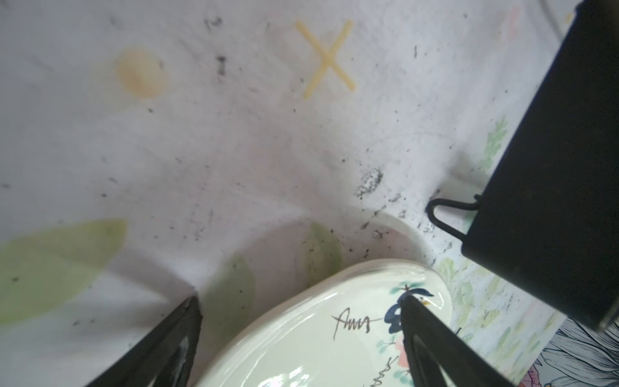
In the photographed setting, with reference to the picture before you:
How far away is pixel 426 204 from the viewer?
5.51 inches

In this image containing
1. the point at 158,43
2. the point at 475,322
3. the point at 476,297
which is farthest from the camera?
the point at 475,322

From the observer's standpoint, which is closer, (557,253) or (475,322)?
(557,253)

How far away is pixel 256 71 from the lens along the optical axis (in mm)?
76

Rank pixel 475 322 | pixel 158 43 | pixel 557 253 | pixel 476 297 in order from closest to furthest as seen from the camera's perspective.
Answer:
pixel 158 43 → pixel 557 253 → pixel 476 297 → pixel 475 322

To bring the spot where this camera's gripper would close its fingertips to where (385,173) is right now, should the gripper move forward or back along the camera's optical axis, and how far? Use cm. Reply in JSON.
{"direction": "forward", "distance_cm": 2.2}

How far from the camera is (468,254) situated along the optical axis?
0.118m

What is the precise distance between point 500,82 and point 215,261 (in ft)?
0.603

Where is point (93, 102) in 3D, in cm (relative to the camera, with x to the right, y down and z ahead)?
(-5.9, -2.2, 6.2)

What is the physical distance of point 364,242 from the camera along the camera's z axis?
12.8cm

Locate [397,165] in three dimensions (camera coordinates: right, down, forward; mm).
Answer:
(52, -11, 118)

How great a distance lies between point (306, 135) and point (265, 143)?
0.059 ft

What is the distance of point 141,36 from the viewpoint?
6.2 centimetres

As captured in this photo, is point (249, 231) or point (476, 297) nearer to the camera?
point (249, 231)

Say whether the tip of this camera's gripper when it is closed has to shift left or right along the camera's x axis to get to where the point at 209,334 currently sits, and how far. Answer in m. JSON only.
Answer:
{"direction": "left", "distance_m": 0.044}

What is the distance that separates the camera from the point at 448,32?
103mm

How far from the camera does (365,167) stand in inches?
4.32

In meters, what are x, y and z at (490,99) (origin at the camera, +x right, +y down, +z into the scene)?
(0.114, -0.049, 0.131)

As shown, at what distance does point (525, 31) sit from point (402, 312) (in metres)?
0.162

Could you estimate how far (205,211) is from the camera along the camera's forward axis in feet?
0.278

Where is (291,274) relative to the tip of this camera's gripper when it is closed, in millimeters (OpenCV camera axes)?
(-5, -8, 19)

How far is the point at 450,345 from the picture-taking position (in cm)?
6.9

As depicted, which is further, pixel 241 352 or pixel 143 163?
pixel 241 352

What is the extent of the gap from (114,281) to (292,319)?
7.7 centimetres

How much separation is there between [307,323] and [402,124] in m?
0.111

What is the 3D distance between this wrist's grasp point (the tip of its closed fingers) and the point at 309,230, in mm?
34

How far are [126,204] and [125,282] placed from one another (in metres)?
0.030
